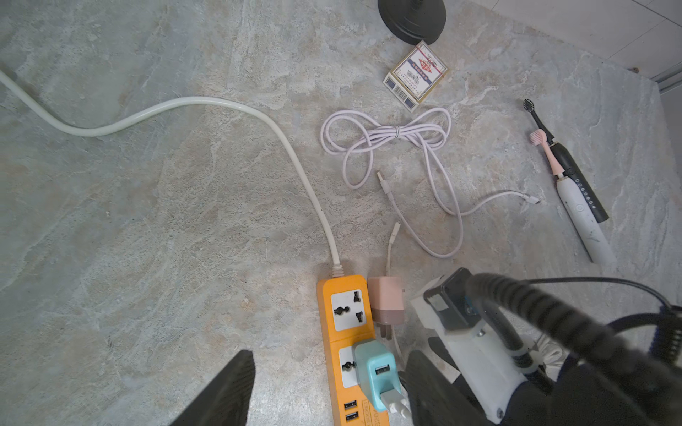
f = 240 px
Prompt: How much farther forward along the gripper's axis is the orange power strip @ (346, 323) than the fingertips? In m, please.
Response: 0.108 meters

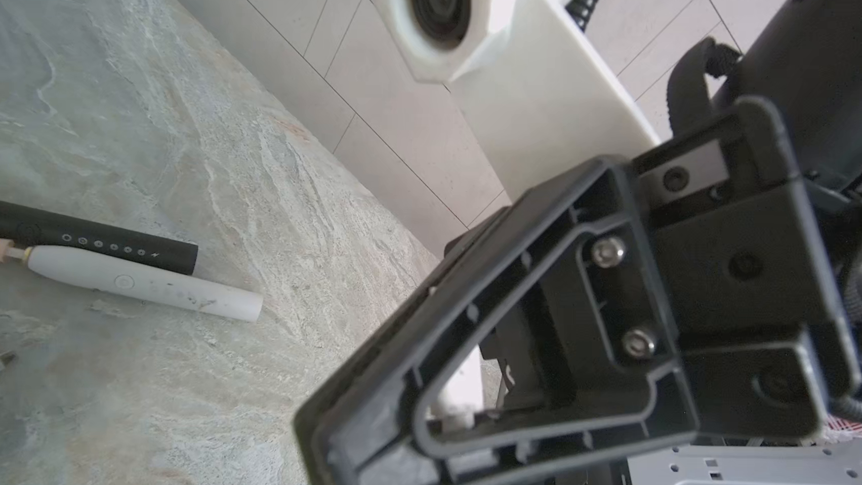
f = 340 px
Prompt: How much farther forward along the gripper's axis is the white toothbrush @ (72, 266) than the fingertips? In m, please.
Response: 0.142 meters

